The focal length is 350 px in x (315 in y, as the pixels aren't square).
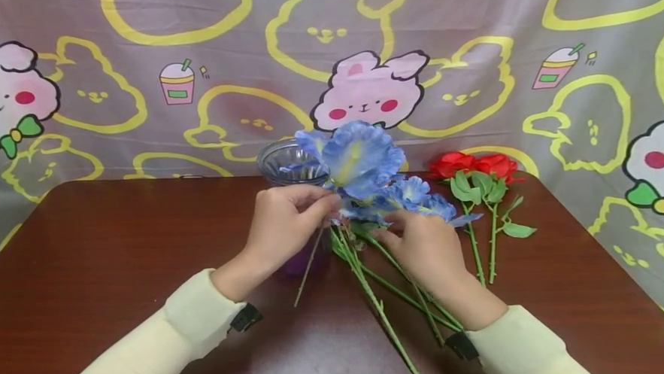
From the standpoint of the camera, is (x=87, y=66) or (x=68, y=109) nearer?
(x=87, y=66)

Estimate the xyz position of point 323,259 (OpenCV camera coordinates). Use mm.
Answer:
(-15, 131, 583)

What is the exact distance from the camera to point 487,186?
0.711 metres

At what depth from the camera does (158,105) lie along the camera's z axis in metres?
0.564

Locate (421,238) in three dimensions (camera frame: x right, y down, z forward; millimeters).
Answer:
(99, 65, 416)

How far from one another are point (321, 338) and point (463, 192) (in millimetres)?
394

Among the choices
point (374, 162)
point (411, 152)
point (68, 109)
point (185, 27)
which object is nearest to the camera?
point (374, 162)

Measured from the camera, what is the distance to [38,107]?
1.831ft

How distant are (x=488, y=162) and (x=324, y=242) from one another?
0.370m

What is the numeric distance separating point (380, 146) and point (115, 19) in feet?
1.354

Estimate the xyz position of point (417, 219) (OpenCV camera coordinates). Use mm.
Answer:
(98, 43, 432)

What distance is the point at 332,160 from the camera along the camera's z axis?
14.28 inches

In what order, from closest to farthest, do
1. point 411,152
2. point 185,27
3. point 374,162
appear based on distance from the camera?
point 374,162
point 185,27
point 411,152

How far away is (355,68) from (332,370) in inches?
18.82

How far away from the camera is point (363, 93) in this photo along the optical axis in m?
0.611

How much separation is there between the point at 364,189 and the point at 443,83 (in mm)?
259

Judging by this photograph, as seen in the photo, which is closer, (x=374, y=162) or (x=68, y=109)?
(x=374, y=162)

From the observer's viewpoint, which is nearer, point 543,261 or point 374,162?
point 374,162

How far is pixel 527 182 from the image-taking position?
2.512 ft

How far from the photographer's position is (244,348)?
444mm

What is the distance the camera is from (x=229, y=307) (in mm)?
323

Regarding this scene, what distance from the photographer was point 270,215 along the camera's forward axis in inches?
13.65

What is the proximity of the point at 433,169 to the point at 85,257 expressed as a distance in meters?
0.664
